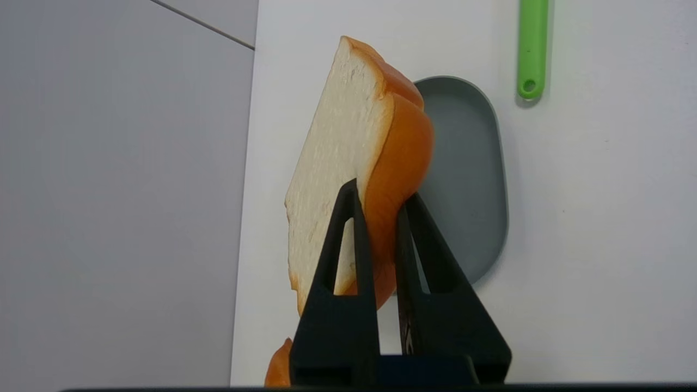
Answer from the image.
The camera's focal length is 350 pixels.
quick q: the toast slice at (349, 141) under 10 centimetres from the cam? No.
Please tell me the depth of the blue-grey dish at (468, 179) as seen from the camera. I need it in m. Approximately 0.219 metres.
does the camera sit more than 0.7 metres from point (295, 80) No.
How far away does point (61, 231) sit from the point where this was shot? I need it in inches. Approximately 10.4 inches.
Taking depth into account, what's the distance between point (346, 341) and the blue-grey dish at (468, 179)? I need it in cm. Approximately 16.0 centimetres.
